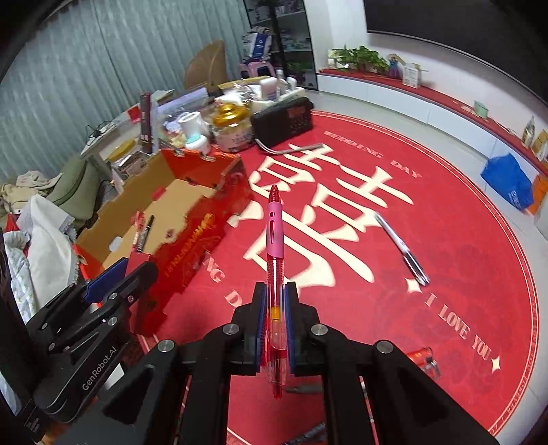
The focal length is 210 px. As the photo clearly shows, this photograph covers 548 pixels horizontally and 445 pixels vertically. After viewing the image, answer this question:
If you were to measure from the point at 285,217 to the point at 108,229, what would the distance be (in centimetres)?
36.6

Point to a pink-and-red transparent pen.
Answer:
[275, 260]

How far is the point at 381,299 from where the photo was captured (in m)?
0.223

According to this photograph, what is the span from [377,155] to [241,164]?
28.1 centimetres

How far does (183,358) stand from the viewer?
0.065 meters

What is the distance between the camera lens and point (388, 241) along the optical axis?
0.266m

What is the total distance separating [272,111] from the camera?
0.399m

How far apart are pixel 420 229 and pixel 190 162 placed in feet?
1.370

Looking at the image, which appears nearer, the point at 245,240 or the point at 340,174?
the point at 245,240

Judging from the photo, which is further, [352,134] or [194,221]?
[352,134]

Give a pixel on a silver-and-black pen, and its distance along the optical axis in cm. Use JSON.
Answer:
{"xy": [401, 248], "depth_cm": 24.8}

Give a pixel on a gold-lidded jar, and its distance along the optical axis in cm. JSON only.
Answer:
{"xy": [231, 128], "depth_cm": 42.8}

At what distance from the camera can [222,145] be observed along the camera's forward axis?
18.22 inches

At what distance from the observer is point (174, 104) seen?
19.58 inches

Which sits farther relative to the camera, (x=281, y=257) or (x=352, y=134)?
(x=352, y=134)

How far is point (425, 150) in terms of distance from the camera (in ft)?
1.236

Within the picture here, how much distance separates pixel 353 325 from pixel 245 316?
0.573ft

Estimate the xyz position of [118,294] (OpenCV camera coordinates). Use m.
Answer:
(-0.103, 0.039, 0.106)

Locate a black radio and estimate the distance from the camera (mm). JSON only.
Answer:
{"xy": [283, 120], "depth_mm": 424}

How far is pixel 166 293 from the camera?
0.812 feet

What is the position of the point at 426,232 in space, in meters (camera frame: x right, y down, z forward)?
(0.227, -0.003, 0.260)
